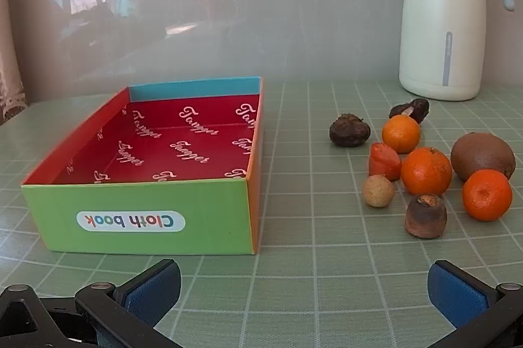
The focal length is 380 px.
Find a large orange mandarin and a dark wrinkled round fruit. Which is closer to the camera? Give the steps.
Large orange mandarin: at (425, 168), depth ≈ 27.2 cm
Dark wrinkled round fruit: at (349, 130), depth ≈ 36.1 cm
Depths: 27.2 < 36.1
Answer: large orange mandarin
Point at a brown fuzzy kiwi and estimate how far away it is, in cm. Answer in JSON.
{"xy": [478, 150], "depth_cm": 28.3}
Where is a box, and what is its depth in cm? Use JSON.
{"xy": [167, 196], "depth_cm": 20.4}
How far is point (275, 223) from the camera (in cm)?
26.4
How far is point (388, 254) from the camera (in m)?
0.230
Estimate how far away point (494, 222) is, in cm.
25.5
